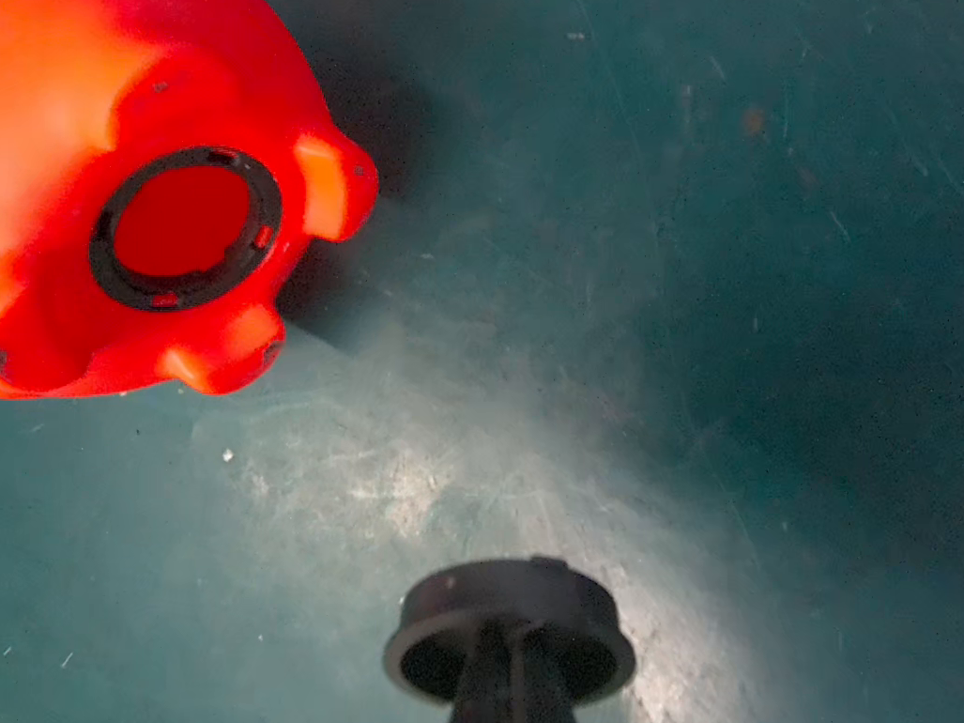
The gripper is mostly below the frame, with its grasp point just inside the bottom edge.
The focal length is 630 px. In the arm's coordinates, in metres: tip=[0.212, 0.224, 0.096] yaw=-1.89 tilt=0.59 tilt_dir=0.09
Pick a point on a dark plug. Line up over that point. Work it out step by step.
Dark plug: at (505, 593)
Going straight down, the gripper lands at: (575, 525)
Gap right in the image ≈ 0.002 m
Gap up in the image ≈ 0.012 m (measured parallel to the ground, though from here the point appears below the landing spot)
Image right, in the arm's axes = (cos(yaw), sin(yaw)) = (cos(-1.89), sin(-1.89)) = (-0.314, -0.949)
Image up, in the arm's axes = (-sin(yaw), cos(yaw)) = (0.949, -0.314)
Move = gap right × image right + gap up × image up = 0.002 × (-0.314, -0.949) + 0.012 × (0.949, -0.314) = (0.011, -0.006) m
New position = tip + move = (0.212, 0.224) + (0.011, -0.006) = (0.223, 0.218) m
Distance to move = √(0.011² + (-0.006)²) = 0.013 m
Already lined up (within 0.02 m)? 0.013 < 0.02, so yes
